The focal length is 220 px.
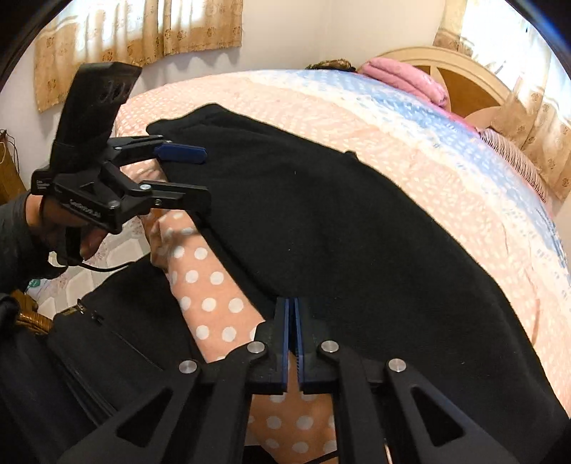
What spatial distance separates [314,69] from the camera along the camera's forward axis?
1412 millimetres

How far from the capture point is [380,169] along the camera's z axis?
0.255m

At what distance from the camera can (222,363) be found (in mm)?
66

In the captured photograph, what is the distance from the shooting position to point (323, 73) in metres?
0.838

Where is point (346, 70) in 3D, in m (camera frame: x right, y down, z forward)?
(0.494, -1.455, 1.345)

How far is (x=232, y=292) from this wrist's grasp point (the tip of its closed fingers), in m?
0.041

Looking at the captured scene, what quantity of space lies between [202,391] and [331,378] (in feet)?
0.143

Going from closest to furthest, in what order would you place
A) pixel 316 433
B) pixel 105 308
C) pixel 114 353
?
pixel 316 433 < pixel 114 353 < pixel 105 308

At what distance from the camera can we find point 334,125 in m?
0.345

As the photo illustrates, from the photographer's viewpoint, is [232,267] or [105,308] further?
[105,308]

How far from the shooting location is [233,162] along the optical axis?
8.19 inches

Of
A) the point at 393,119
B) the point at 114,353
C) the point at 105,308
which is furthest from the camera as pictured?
the point at 393,119

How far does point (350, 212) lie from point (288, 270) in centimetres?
6.6

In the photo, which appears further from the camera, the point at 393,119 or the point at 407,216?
the point at 393,119

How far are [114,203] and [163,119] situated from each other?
0.266 m

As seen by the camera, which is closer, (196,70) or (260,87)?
(260,87)

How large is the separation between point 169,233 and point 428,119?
87.5 cm

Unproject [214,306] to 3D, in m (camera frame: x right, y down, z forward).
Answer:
(-0.049, 0.041, 0.139)

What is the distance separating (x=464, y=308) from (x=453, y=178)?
0.302 meters

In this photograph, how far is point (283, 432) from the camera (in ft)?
0.326

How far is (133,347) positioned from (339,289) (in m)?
0.203

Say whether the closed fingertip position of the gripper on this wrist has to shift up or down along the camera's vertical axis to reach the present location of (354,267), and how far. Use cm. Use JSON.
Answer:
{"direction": "up", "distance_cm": 2.2}

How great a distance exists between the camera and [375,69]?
104.0 cm

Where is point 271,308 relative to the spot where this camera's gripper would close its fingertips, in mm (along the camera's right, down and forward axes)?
(-11, 3, 8)

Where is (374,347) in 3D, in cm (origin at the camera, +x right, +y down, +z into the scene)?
(5.0, 5.8, 11.0)

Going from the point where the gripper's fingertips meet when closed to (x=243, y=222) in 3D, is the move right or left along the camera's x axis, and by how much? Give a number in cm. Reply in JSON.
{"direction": "left", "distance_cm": 3.5}

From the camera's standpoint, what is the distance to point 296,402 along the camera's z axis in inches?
4.28
